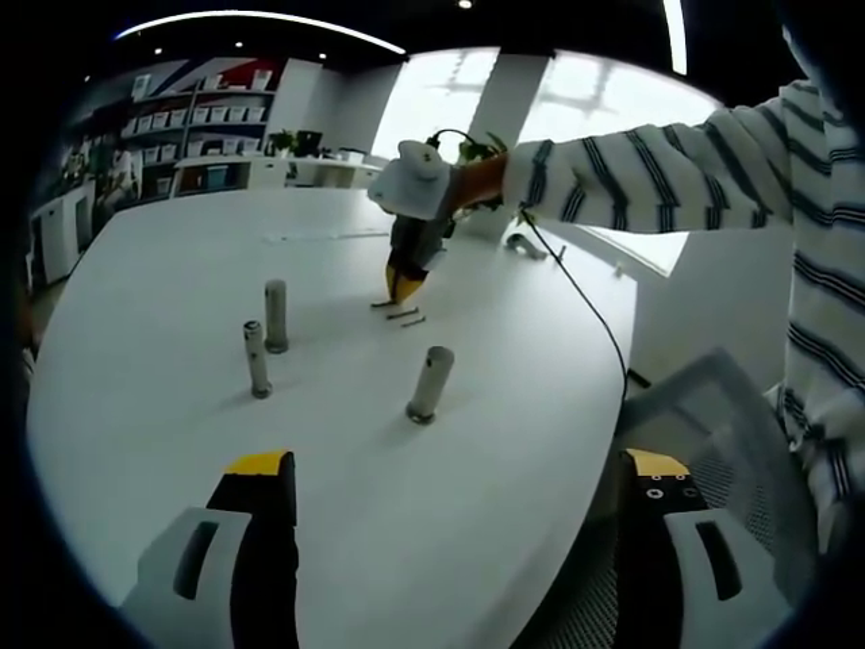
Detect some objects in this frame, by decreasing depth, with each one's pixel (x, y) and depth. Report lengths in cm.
green potted plant: [284, 142], 224.3 cm
green potted plant: [488, 218], 88.9 cm
gray metal cylinder: [276, 341], 22.4 cm
gray metal cylinder: [439, 360], 19.2 cm
gray metal cylinder: [253, 333], 15.6 cm

